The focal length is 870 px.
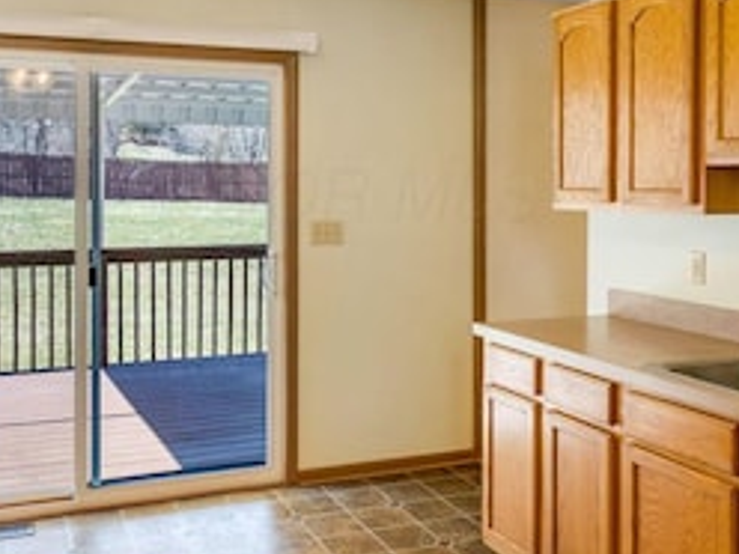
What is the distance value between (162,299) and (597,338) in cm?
233

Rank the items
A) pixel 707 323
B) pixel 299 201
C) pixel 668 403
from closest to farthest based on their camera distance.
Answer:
pixel 668 403
pixel 707 323
pixel 299 201

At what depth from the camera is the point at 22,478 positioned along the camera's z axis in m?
3.93

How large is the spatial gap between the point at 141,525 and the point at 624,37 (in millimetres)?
2740

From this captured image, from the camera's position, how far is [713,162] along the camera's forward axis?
265 cm

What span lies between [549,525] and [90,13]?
9.01 feet

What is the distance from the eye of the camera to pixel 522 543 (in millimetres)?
3111

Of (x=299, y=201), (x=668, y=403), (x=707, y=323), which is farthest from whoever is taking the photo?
(x=299, y=201)

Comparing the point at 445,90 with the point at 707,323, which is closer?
the point at 707,323

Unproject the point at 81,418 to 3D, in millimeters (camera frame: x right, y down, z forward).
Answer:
(-1258, 604, 3827)

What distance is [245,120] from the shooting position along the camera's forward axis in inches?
160

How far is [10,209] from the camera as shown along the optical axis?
3.73 metres

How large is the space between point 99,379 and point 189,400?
106cm

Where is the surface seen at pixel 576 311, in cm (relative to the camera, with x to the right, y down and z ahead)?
(115, 18, 494)

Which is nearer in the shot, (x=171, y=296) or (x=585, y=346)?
(x=585, y=346)

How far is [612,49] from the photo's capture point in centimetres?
301

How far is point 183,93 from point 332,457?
1.88 metres

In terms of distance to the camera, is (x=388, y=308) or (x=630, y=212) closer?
(x=630, y=212)

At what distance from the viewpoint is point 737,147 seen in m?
2.56

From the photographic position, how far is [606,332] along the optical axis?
3.15m

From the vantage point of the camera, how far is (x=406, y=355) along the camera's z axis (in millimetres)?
4430

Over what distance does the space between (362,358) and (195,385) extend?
126 cm

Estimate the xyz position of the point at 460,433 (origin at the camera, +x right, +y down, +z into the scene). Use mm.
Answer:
(464, 792, 4608)
